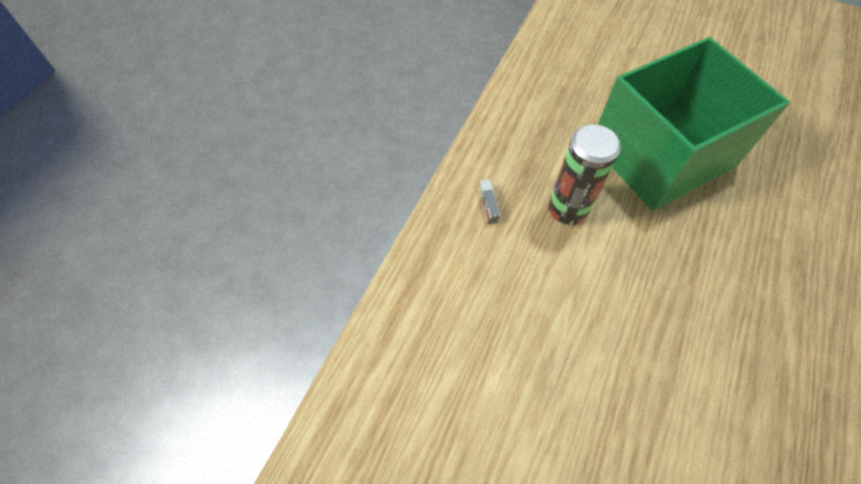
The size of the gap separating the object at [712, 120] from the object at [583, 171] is 6.8 centimeters.
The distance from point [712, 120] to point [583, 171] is 27.5 centimeters.
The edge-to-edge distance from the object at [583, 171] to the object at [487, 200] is 6.7 centimeters.
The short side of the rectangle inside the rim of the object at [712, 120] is 12.2 centimeters.
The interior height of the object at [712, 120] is 11.6 centimeters.
